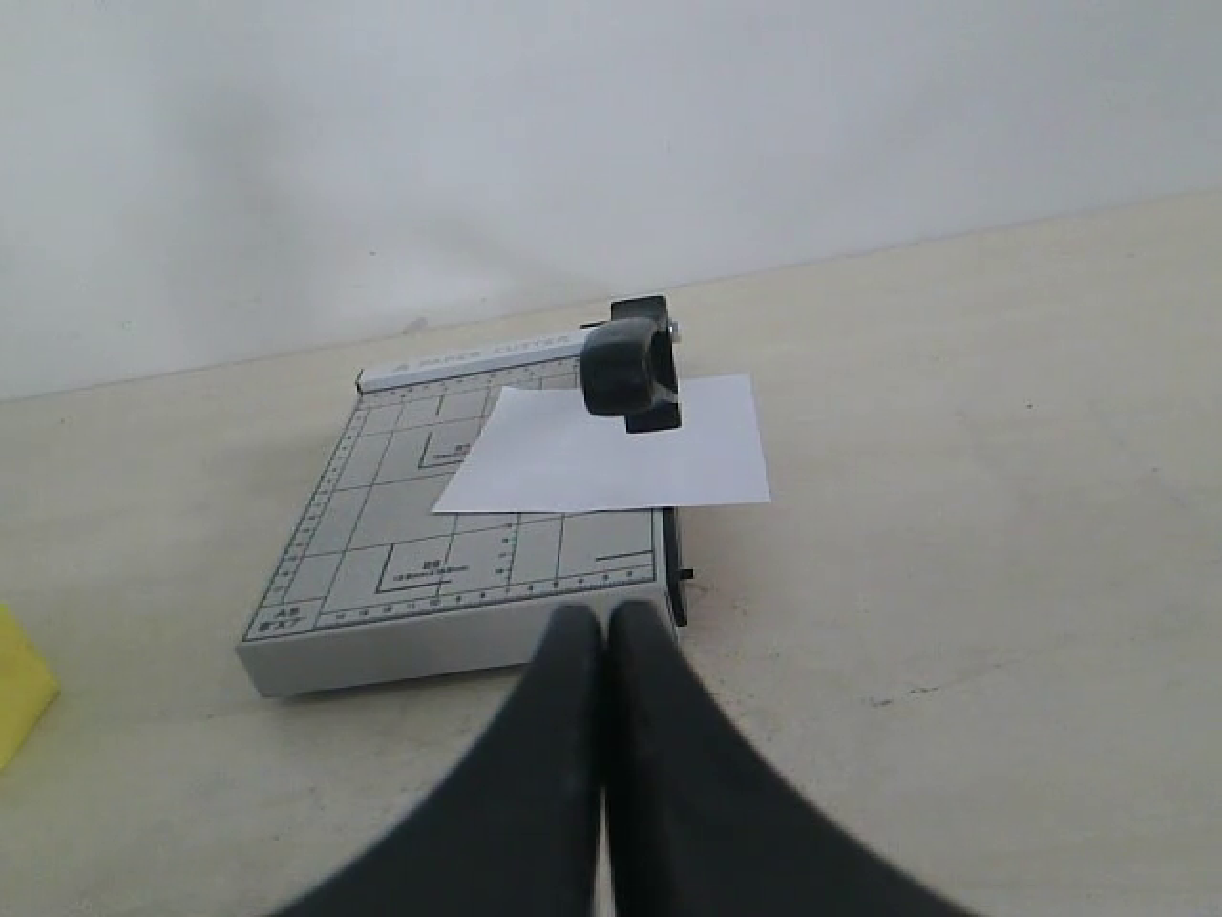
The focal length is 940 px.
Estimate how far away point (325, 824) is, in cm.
34.9
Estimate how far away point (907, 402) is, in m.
0.499
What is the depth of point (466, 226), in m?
0.671
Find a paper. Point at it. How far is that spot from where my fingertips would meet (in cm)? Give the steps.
Where the fingertips would meet: at (603, 668), depth ~ 12.0 cm
Paper: at (545, 457), depth ~ 45.5 cm
Ahead = object depth - fingertip depth = 45.5 - 12.0 = 33.5 cm
Right of the fingertips ~ -3.0 cm
Down from the fingertips ~ -1.3 cm
Straight-line distance = sqrt(ahead**2 + right**2 + down**2) = sqrt(33.5**2 + (-3.0)**2 + (-1.3)**2) = 33.7 cm
